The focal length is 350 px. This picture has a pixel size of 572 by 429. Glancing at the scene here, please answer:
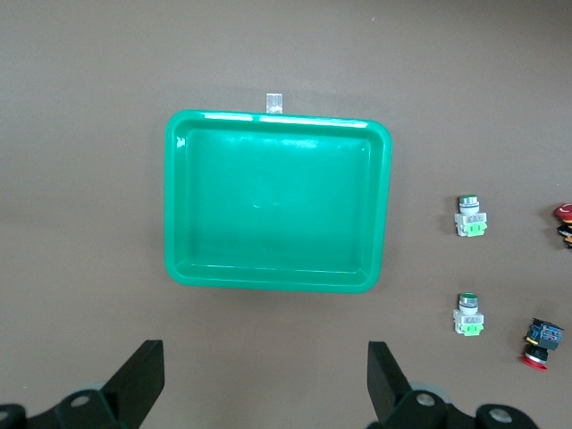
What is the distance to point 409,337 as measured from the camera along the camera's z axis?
584 millimetres

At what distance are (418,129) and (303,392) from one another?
0.477 meters

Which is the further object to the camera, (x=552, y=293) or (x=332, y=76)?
(x=552, y=293)

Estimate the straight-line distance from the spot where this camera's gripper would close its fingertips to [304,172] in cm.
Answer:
39.9

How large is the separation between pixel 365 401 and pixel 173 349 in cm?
34.2

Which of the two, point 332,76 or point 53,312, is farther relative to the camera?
point 53,312

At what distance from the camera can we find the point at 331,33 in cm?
51.0

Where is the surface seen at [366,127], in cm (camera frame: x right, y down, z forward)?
(11.4, -13.3, 50.6)

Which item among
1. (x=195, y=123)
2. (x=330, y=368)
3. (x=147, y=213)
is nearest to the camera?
(x=195, y=123)

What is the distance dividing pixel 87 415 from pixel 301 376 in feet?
1.789

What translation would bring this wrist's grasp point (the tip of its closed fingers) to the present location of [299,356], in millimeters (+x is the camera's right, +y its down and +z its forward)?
(29, 171, 421)

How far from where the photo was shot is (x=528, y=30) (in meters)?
0.515

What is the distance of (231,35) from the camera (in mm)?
508

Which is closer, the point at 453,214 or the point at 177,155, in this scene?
the point at 177,155

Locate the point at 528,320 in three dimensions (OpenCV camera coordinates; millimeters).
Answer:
(409, 174, 585)

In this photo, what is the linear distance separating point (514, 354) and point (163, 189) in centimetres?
65.2

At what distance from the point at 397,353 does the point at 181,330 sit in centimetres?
36.6

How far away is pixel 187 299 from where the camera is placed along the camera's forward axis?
567 millimetres

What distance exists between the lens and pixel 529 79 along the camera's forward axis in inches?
20.67

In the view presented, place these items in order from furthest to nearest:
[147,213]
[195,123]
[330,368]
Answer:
1. [330,368]
2. [147,213]
3. [195,123]

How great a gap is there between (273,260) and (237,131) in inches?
8.23

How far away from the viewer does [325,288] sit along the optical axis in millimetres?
535

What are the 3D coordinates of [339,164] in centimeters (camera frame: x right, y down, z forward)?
(7.8, -8.3, 53.8)

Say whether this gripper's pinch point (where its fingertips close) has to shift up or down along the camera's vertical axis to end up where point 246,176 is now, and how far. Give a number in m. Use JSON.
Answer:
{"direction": "up", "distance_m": 0.127}

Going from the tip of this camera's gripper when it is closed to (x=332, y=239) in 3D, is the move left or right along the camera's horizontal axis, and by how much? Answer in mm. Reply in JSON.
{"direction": "right", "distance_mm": 81}

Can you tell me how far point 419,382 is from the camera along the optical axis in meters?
0.597

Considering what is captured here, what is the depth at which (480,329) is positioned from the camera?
1.822ft
